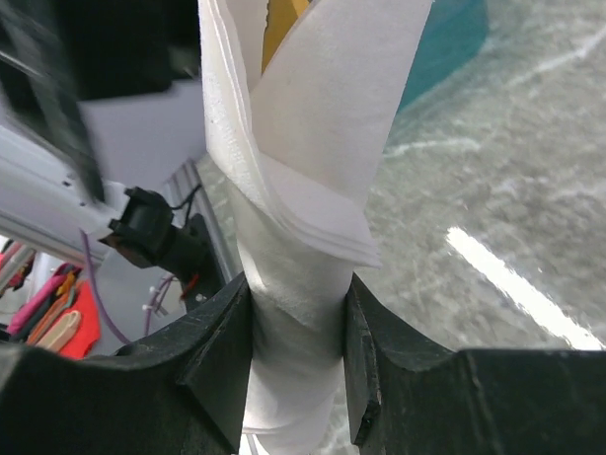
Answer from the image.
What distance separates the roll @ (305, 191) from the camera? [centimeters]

10.3 cm

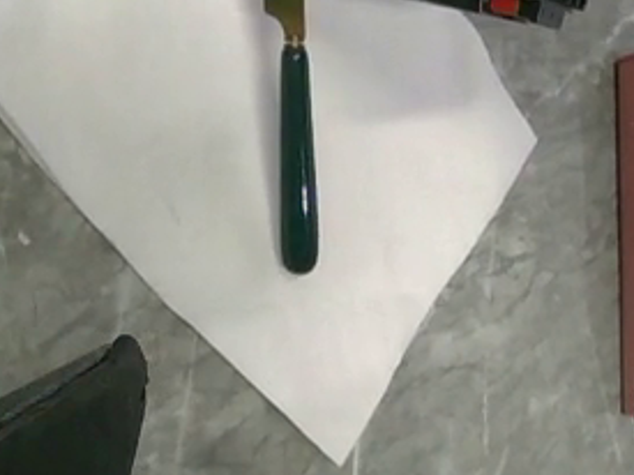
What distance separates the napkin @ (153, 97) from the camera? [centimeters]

32.5 cm

